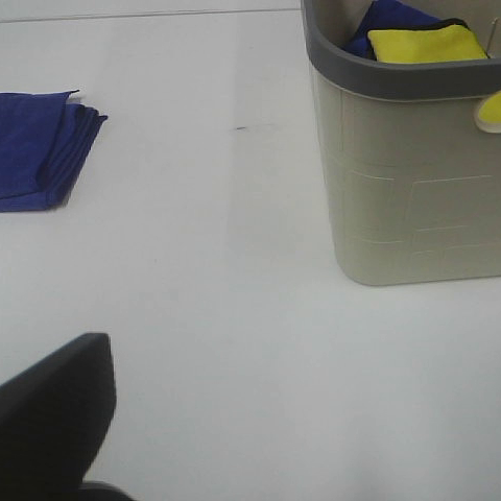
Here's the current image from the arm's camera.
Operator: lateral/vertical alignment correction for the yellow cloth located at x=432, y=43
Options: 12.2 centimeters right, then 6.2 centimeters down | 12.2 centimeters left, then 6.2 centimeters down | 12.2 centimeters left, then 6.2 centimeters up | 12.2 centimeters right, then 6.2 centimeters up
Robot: 12.2 centimeters right, then 6.2 centimeters up
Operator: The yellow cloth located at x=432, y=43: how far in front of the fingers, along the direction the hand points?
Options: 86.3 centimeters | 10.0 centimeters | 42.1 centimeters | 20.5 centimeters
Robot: 42.1 centimeters
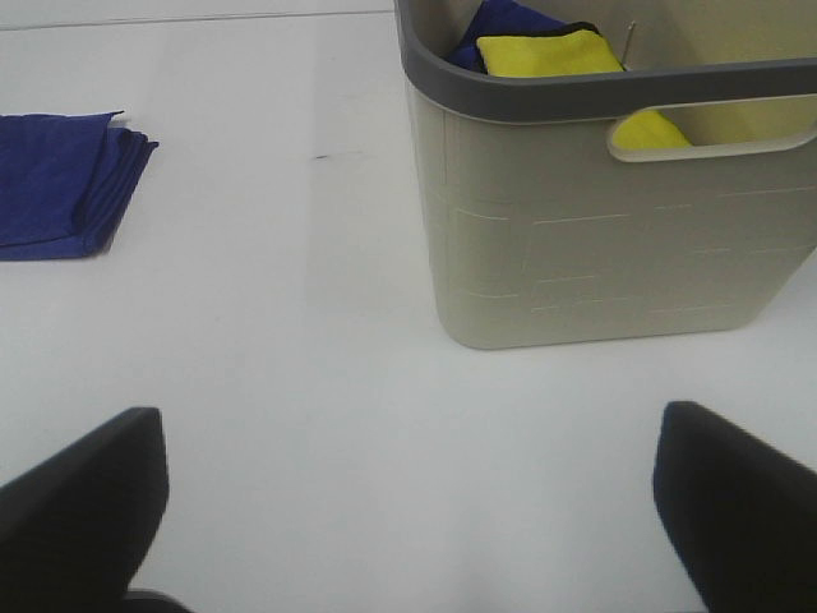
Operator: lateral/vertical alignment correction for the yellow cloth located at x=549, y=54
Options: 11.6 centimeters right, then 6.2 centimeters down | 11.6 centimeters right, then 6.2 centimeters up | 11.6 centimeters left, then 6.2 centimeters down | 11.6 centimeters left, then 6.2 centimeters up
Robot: 11.6 centimeters right, then 6.2 centimeters up
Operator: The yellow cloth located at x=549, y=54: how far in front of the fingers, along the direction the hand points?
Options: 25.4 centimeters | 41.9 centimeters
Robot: 41.9 centimeters
